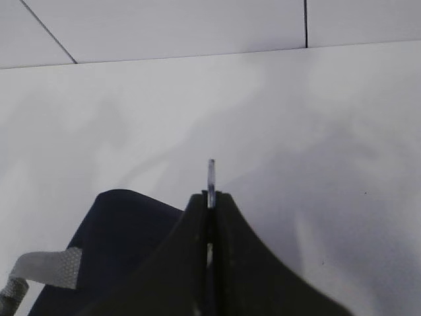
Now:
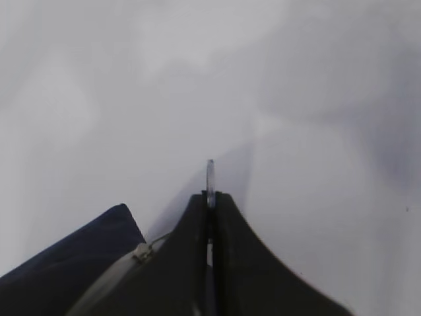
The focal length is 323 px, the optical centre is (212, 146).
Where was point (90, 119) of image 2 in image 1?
[82, 185]
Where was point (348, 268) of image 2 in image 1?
hidden
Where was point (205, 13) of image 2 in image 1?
[183, 109]
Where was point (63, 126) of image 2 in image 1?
[56, 191]
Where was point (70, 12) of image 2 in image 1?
[73, 99]
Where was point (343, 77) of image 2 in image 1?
[281, 162]
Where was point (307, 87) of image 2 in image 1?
[256, 167]
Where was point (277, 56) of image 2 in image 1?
[235, 143]
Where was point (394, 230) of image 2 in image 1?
[317, 277]
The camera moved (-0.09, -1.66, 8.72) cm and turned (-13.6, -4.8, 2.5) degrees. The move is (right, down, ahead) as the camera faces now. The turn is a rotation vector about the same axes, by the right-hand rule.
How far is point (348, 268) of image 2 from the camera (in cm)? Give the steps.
Match in image 1: hidden, so can't triangulate
Depth by eye ≈ 23.9 cm
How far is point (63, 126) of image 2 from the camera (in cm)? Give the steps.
Match in image 1: (56, 191)
Lens distortion: small
Without the rotation = (56, 191) rotated by (13.6, 4.8, -2.5) degrees = (90, 120)
Parallax in x = 90 - 63 = 27 px
Pixels from centre = 90 - 212 = -122 px
Depth = (focal length · move right - pixels from centre · move ahead) / parallax = (323 · (-0.09) - (-122) · 8.72) / 27 = (-29.07 - (-1063.84)) / 27 = 1034.77 / 27 = 38.3 cm
